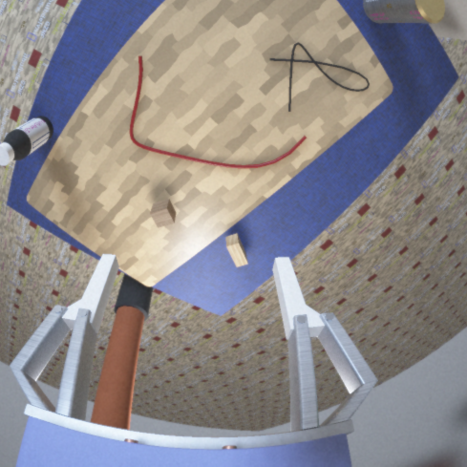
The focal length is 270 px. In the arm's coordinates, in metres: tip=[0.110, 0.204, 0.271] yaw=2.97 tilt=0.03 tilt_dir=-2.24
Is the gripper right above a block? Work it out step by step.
Block: at (163, 213)
Going straight down, the gripper lands at: (203, 126)
Error right in the picture ≈ -0.066 m
Error up in the picture ≈ -0.138 m
Picture right, in the arm's axes = (cos(yaw), sin(yaw)) = (cos(2.97), sin(2.97)) = (-0.985, 0.171)
Picture up, in the arm's axes = (-sin(yaw), cos(yaw)) = (-0.171, -0.985)
Move = error right * picture right + error up * picture up = -0.066 * (-0.985, 0.171) + (-0.138) * (-0.171, -0.985) = (0.089, 0.125) m
Goal = tip + move = (0.110, 0.204) + (0.089, 0.125) = (0.199, 0.329) m
Distance to move = sqrt(0.089^2 + 0.125^2) = 0.153 m
Lined up (within 0.02 m)? 0.153 >= 0.02, so no
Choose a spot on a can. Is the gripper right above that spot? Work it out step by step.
Can: at (405, 4)
Going straight down, the gripper lands at: (203, 126)
Error right in the picture ≈ 0.242 m
Error up in the picture ≈ 0.209 m
Picture right, in the arm's axes = (cos(yaw), sin(yaw)) = (cos(2.97), sin(2.97)) = (-0.985, 0.171)
Picture up, in the arm's axes = (-sin(yaw), cos(yaw)) = (-0.171, -0.985)
Move = error right * picture right + error up * picture up = 0.242 * (-0.985, 0.171) + 0.209 * (-0.171, -0.985) = (-0.274, -0.164) m
Goal = tip + move = (0.110, 0.204) + (-0.274, -0.164) = (-0.164, 0.040) m
Distance to move = sqrt((-0.274)^2 + (-0.164)^2) = 0.319 m
Lined up (within 0.02 m)? 0.319 >= 0.02, so no
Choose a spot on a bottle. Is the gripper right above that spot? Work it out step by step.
Bottle: at (24, 140)
Going straight down, the gripper lands at: (203, 126)
Error right in the picture ≈ -0.257 m
Error up in the picture ≈ 0.019 m, ignoring height (the point only appears below the landing spot because of the viewpoint)
Picture right, in the arm's axes = (cos(yaw), sin(yaw)) = (cos(2.97), sin(2.97)) = (-0.985, 0.171)
Picture up, in the arm's axes = (-sin(yaw), cos(yaw)) = (-0.171, -0.985)
Move = error right * picture right + error up * picture up = -0.257 * (-0.985, 0.171) + 0.019 * (-0.171, -0.985) = (0.250, -0.063) m
Goal = tip + move = (0.110, 0.204) + (0.250, -0.063) = (0.360, 0.141) m
Distance to move = sqrt(0.250^2 + (-0.063)^2) = 0.258 m
Lined up (within 0.02 m)? 0.258 >= 0.02, so no
